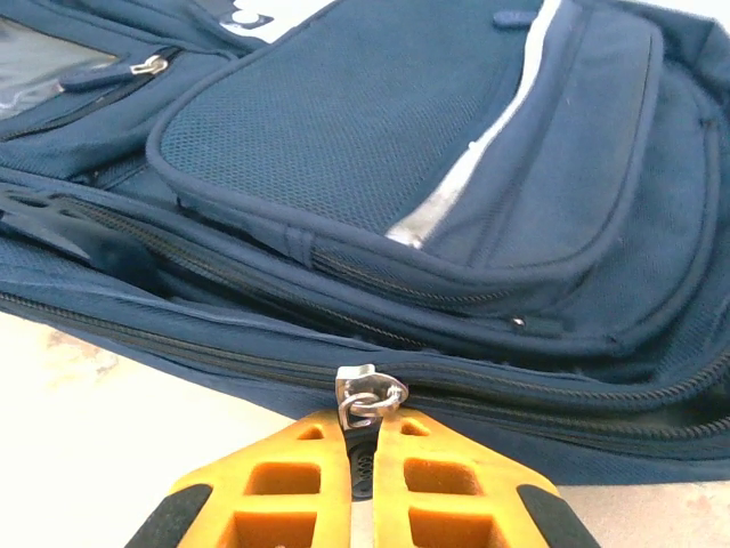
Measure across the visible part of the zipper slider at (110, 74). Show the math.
Physical size: about 4.7 cm
Edge pixels: (61, 85), (168, 62)
Apparent size = sqrt((168 - 61)^2 + (85 - 62)^2) = 109 px
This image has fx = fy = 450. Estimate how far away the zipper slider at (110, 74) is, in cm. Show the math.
Distance = focal length * physical size / apparent size = 450 * 4.7 / 109 = 19.4 cm
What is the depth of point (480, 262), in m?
0.117
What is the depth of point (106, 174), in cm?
16.0
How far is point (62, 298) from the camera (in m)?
0.094
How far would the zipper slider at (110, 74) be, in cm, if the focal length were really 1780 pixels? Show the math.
Distance = focal length * physical size / apparent size = 1780 * 4.7 / 109 = 76.8 cm
